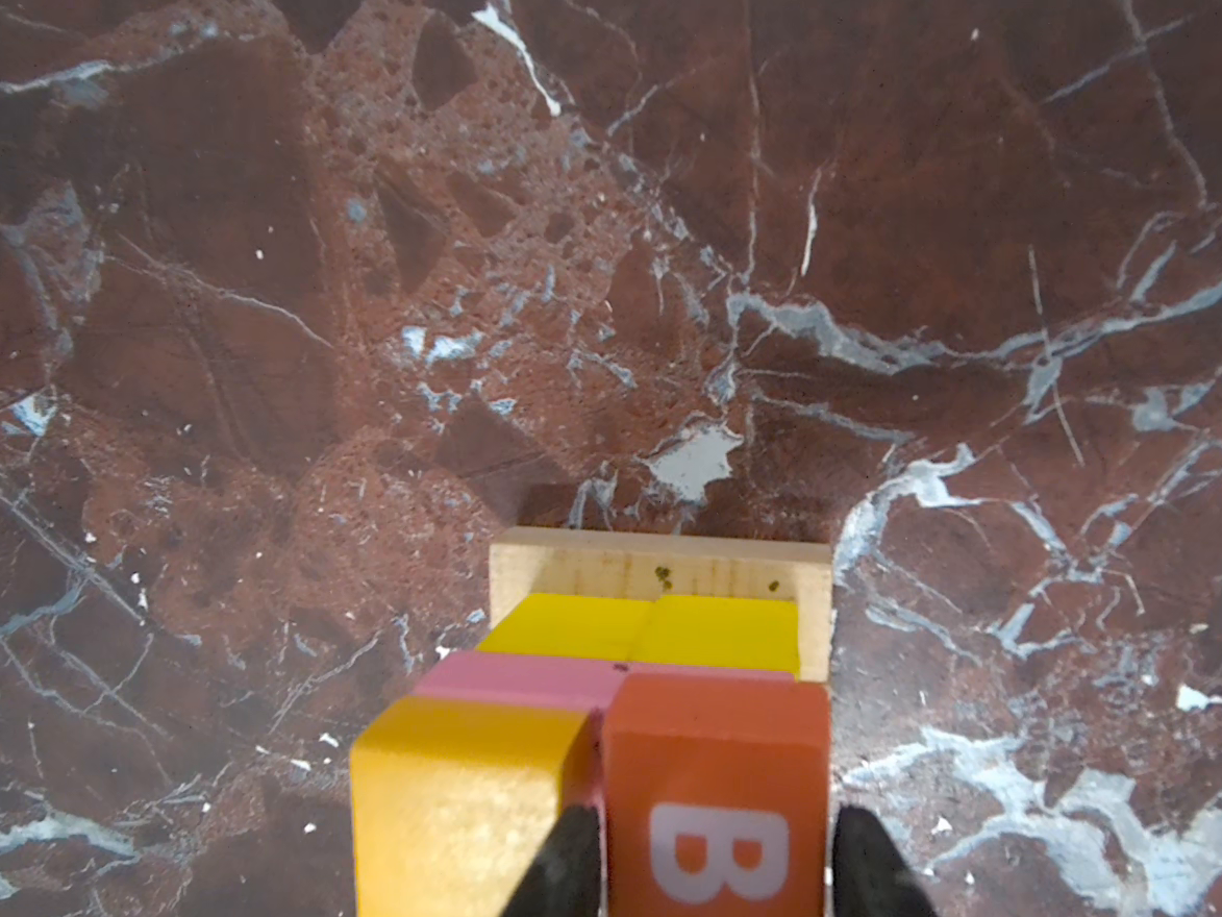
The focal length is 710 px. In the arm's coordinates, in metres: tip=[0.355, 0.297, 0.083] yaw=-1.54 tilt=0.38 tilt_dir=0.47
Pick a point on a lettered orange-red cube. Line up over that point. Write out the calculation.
Lettered orange-red cube: at (716, 748)
Where the gripper would land: (700, 842)
Gap right in the picture ≈ 0.002 m
Gap up in the picture ≈ 0.014 m
Picture right, in the arm's axes = (cos(yaw), sin(yaw)) = (cos(-1.54), sin(-1.54)) = (0.031, -1.000)
Picture up, in the arm's axes = (-sin(yaw), cos(yaw)) = (1.000, 0.031)
Move = gap right × picture right + gap up × picture up = 0.002 × (0.031, -1.000) + 0.014 × (1.000, 0.031) = (0.014, -0.002) m
New position = tip + move = (0.355, 0.297) + (0.014, -0.002) = (0.369, 0.295) m
Distance to move = √(0.014² + (-0.002)²) = 0.014 m
Lined up before the move (within 0.02 m)? 0.014 < 0.02, so yes
